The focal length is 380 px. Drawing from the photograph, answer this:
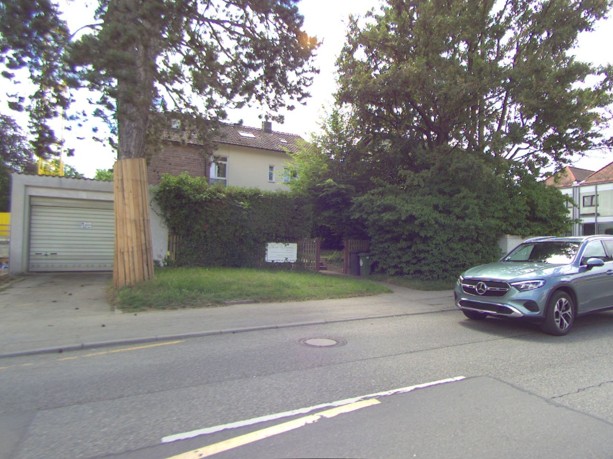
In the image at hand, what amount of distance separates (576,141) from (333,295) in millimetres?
11226

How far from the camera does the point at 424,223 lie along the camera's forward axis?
39.1 ft

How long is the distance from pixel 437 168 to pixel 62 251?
13609 mm

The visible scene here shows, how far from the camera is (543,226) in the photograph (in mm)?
12660

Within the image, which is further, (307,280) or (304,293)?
(307,280)

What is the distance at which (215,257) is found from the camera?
1421cm

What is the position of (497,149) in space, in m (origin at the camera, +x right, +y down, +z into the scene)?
(5.75, -2.32, 11.12)

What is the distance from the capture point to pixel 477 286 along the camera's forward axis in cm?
686

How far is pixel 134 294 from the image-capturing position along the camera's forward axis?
8.48m

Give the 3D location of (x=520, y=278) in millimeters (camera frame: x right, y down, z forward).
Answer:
(3640, 801, 6262)

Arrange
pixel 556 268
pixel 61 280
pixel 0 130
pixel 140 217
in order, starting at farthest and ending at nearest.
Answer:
pixel 0 130
pixel 61 280
pixel 140 217
pixel 556 268

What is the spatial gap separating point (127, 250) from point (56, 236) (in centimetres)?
512

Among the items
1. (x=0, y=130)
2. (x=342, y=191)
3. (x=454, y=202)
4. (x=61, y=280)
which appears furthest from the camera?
(x=0, y=130)

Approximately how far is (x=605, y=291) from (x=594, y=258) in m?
0.73

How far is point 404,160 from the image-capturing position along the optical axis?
15.6m

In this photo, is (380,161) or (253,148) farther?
(253,148)

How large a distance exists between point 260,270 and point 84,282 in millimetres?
4931

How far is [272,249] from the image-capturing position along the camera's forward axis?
15.0m

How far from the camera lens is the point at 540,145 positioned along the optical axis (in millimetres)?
13737

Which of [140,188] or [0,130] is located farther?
[0,130]

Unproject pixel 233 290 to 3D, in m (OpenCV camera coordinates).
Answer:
(-1.70, 1.38, 8.93)

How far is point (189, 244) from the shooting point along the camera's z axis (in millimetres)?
14020

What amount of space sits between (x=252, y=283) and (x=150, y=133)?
23.9ft
